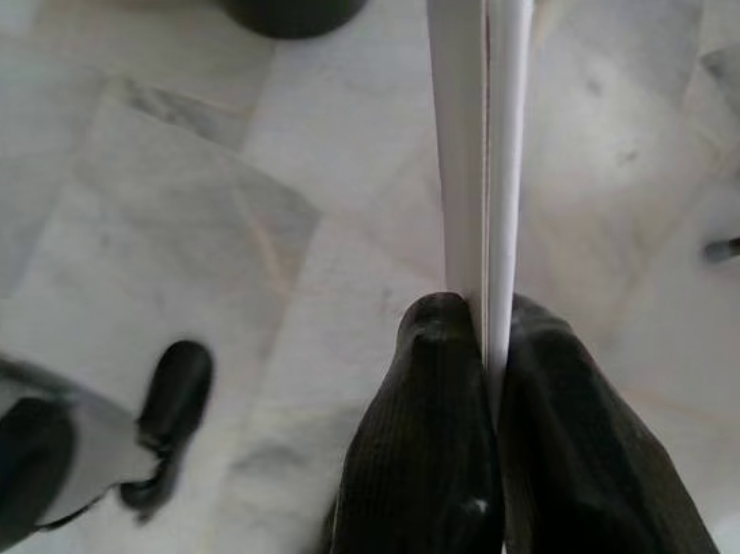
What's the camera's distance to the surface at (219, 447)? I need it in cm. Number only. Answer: 67.2
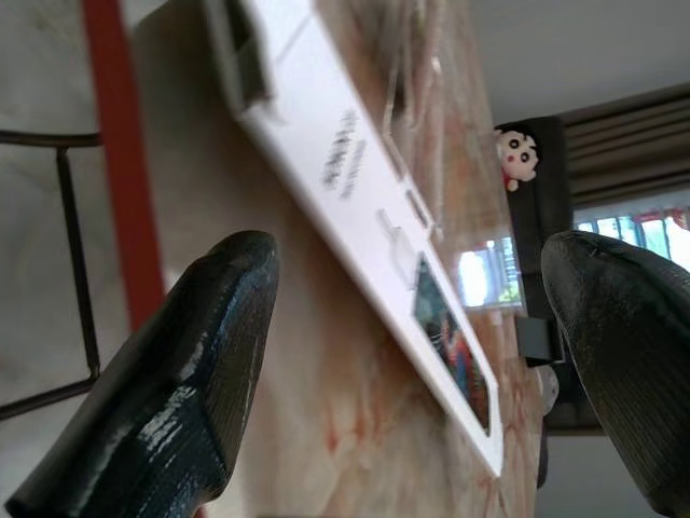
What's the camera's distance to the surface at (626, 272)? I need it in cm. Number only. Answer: 7.2
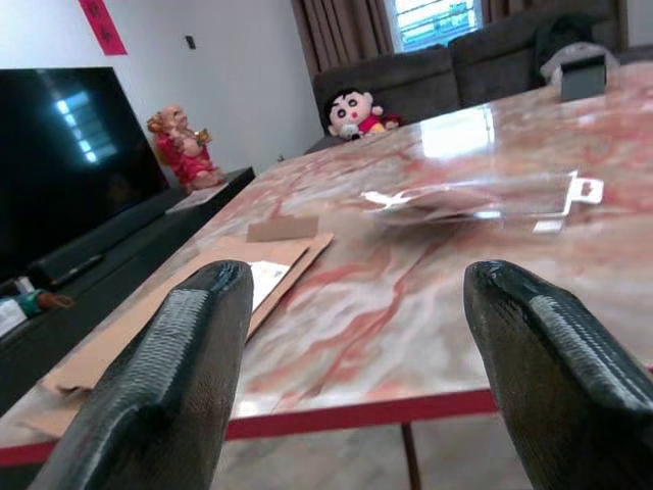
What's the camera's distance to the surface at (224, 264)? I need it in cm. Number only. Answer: 9.3
